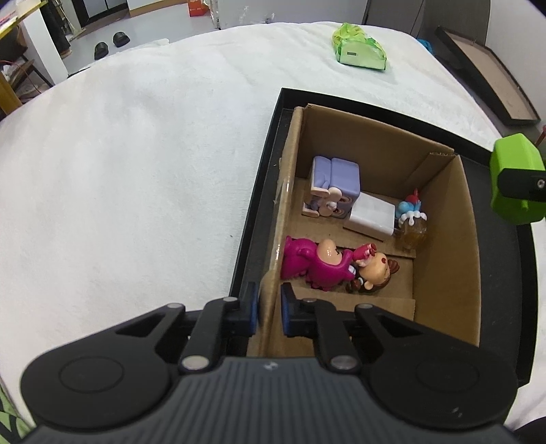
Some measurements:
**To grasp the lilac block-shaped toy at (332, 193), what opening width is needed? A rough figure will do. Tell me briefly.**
The lilac block-shaped toy at (332, 193) measures 5 centimeters across.

